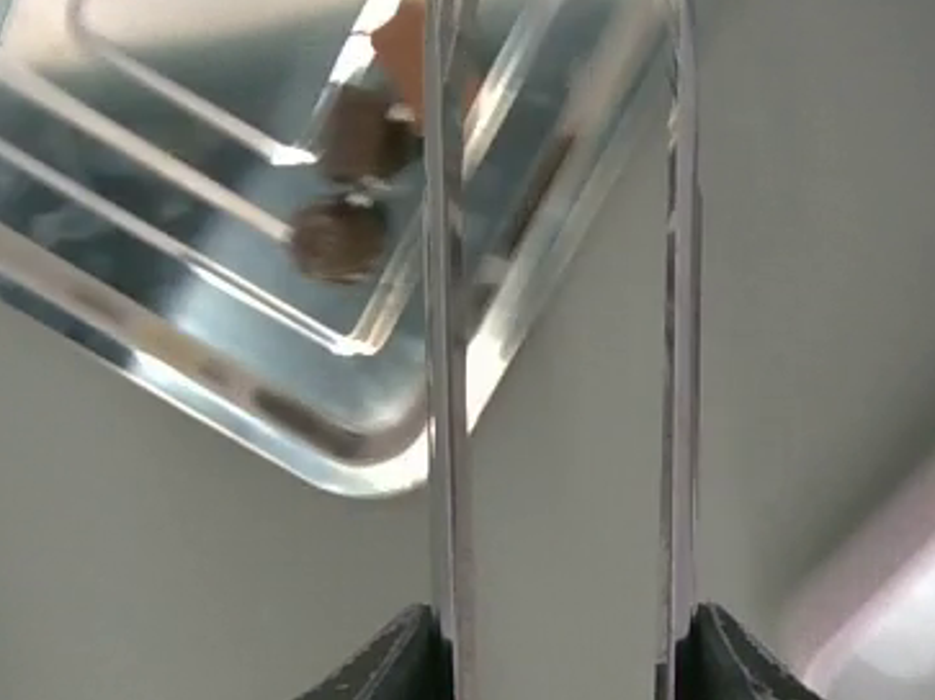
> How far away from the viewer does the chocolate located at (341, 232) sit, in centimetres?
30.9 centimetres.
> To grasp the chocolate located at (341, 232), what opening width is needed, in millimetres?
30 millimetres.
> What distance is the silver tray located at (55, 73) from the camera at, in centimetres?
31.9 centimetres.
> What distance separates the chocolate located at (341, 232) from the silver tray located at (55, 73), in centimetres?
11.0 centimetres.
